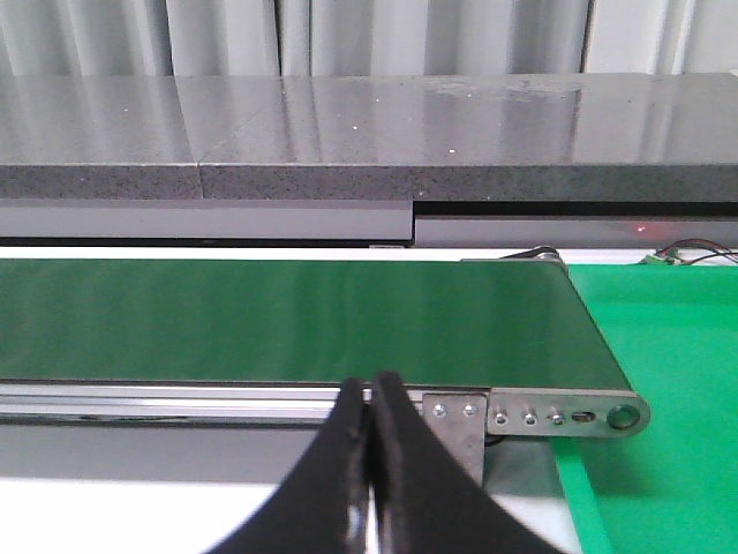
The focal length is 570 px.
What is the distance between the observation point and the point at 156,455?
1.170 ft

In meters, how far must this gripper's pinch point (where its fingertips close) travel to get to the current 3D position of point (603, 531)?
0.209

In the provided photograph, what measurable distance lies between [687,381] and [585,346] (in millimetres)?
127

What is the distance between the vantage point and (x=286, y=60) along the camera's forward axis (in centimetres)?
116.5

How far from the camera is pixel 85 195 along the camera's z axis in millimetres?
599

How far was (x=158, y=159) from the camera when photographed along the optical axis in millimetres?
597

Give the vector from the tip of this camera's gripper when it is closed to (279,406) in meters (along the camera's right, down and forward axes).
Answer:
(-0.049, 0.045, 0.189)

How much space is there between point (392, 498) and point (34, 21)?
4.651 ft

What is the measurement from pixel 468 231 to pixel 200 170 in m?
0.290

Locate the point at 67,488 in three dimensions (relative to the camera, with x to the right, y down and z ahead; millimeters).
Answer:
(-174, 131, 334)

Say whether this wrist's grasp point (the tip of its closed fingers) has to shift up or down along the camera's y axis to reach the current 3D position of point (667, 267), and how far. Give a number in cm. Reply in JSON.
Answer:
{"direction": "up", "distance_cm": 2.9}

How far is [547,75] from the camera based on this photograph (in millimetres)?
1065

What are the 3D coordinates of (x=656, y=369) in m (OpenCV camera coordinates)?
(0.212, 0.077, 0.416)

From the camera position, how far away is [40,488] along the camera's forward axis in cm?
33.4

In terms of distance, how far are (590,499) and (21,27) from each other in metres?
1.368

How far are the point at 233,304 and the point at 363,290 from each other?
89 millimetres

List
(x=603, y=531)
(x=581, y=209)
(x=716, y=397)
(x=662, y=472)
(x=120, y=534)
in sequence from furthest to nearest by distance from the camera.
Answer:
1. (x=581, y=209)
2. (x=716, y=397)
3. (x=662, y=472)
4. (x=120, y=534)
5. (x=603, y=531)

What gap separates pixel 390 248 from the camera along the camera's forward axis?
629mm

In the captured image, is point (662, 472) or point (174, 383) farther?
point (662, 472)

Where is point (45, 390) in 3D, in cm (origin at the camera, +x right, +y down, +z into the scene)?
(-17.4, 6.9, 31.1)

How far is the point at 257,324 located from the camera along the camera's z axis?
357mm

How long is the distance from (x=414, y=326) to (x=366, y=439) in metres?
0.267

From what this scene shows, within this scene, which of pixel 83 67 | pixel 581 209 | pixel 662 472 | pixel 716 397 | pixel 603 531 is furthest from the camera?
pixel 83 67

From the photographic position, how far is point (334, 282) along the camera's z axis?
1.325 ft

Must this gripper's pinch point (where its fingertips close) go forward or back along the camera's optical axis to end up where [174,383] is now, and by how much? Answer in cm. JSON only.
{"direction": "forward", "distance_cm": 19.2}

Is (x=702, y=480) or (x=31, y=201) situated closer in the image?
(x=702, y=480)

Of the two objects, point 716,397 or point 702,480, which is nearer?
point 702,480
